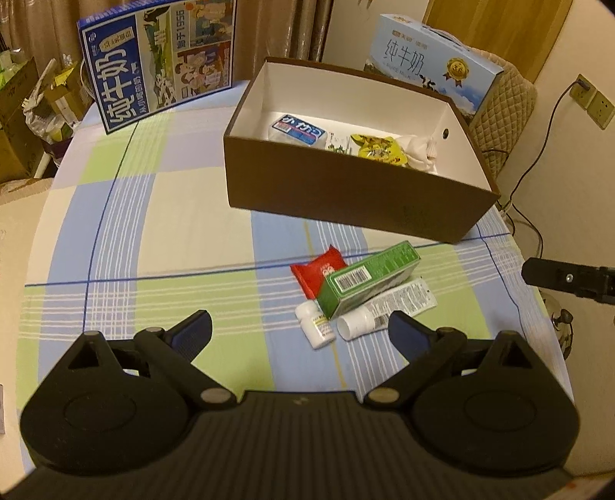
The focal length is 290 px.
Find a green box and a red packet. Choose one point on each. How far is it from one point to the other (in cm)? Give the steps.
Green box: pixel (359, 282), depth ≈ 27.9 cm
Red packet: pixel (310, 275), depth ≈ 32.3 cm
Difference across the image ≈ 4.7 cm
Depth difference = 32.3 − 27.9 = 4.4 cm
Total distance = √(difference across the image² + depth difference²) = √(4.7² + 4.4²) = 6.4 cm
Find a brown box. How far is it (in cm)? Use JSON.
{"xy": [278, 177], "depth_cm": 31.7}
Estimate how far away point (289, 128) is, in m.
0.426
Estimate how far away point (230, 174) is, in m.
0.318
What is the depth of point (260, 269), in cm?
33.2
